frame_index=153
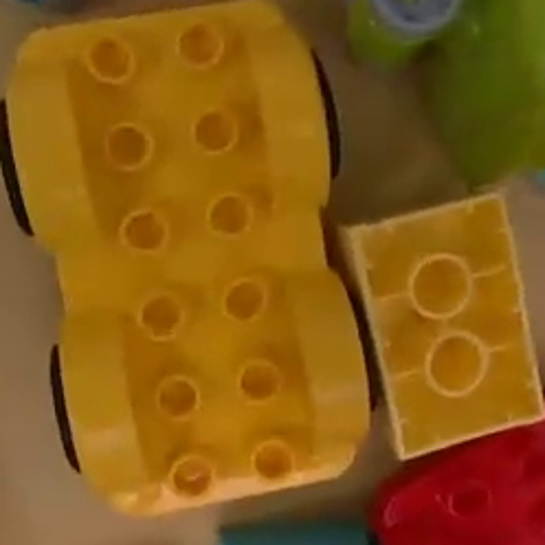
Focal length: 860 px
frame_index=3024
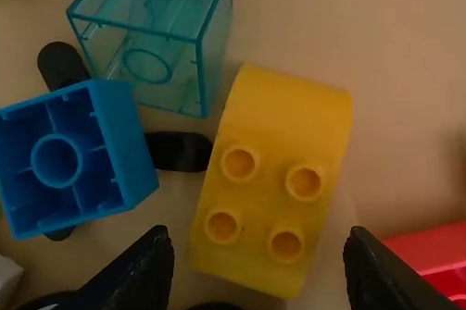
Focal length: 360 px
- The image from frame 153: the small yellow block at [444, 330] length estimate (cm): 4.7
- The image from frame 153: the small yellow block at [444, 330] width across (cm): 3.1
